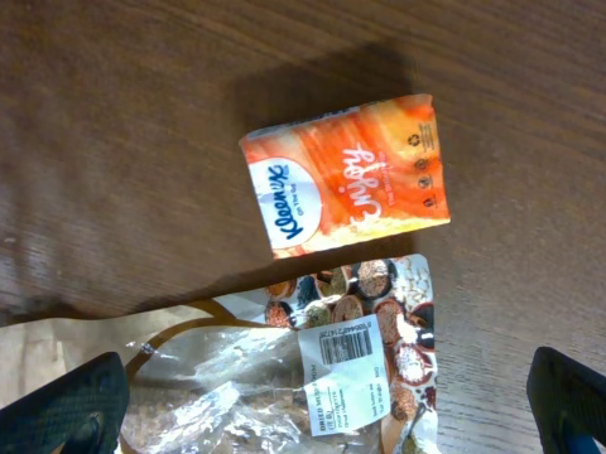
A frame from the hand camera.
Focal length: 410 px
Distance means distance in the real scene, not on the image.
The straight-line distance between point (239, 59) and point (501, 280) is 6.2 inches.
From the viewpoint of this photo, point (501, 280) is 7.6 inches away.
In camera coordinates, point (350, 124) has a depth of 6.1 inches.
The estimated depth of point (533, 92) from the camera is 6.6 inches.
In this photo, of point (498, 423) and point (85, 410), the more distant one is point (498, 423).
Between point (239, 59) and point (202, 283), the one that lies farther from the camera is point (202, 283).
